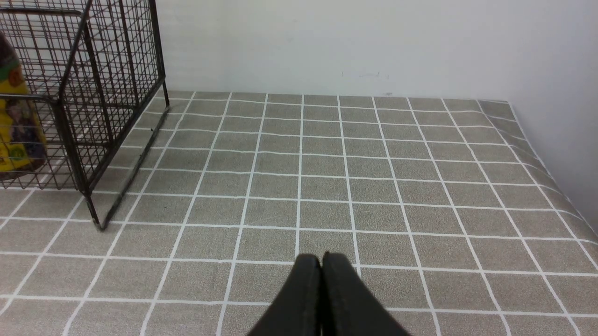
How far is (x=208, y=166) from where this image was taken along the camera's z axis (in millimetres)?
453

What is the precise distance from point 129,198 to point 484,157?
1.268 ft

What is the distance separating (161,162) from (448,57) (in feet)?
1.303

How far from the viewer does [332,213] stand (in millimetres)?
399

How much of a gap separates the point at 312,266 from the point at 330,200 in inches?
12.27

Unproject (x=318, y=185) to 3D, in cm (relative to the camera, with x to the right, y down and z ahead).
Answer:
(1.1, 1.0, 43.5)

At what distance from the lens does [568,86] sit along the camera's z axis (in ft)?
1.976

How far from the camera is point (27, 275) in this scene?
324 mm

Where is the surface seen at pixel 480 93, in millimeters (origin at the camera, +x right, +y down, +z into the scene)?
(248, -119, 611)

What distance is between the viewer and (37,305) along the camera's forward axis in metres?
0.302

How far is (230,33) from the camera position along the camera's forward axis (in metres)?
0.557

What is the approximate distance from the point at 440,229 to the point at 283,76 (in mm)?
320

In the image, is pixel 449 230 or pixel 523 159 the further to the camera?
pixel 523 159

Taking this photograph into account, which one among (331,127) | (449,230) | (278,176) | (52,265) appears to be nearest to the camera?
(52,265)

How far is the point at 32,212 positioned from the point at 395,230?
0.326 meters

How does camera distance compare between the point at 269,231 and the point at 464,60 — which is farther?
the point at 464,60

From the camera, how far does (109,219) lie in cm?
37.8

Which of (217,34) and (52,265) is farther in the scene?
(217,34)

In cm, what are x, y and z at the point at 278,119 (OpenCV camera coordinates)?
(-3.8, -7.3, 54.5)

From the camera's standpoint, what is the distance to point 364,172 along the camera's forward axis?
45.6cm

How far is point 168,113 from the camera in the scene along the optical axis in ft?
1.785

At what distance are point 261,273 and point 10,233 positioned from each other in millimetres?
218

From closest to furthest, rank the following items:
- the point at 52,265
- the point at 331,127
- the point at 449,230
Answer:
1. the point at 52,265
2. the point at 449,230
3. the point at 331,127
